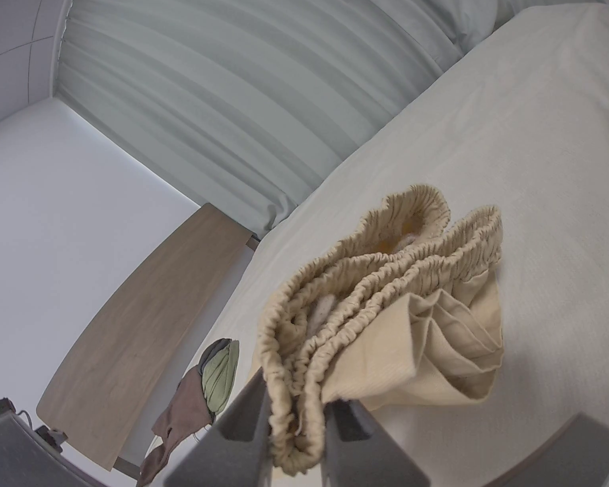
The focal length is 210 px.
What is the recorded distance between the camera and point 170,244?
101.5cm

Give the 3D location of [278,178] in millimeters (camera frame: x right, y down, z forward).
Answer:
(-145, -367, 1133)

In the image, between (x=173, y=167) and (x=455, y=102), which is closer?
(x=455, y=102)

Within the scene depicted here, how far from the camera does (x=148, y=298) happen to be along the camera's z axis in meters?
0.802

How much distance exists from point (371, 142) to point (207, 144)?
89.2 centimetres

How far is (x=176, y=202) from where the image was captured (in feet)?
4.074

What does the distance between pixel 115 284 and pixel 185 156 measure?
0.835 m

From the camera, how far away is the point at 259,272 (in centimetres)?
81.3

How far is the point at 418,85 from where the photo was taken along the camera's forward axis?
699mm

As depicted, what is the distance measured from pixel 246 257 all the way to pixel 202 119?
34.22 inches

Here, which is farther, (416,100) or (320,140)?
(320,140)

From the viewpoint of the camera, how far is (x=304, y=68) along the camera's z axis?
747 mm

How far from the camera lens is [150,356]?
2.208 feet

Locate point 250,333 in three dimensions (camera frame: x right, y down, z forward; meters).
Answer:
(-0.130, 0.217, 0.460)

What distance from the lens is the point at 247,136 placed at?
1.025 m

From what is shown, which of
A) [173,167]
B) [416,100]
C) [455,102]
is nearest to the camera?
[455,102]

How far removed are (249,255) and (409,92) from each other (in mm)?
1246

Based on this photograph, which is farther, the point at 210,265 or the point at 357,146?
the point at 210,265

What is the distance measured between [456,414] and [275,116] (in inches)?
44.17

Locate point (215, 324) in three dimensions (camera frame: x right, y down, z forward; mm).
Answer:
(-389, 356, 820)

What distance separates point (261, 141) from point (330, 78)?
466 millimetres

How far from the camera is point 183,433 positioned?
0.272 meters

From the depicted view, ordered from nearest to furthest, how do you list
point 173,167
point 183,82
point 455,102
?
point 455,102, point 183,82, point 173,167
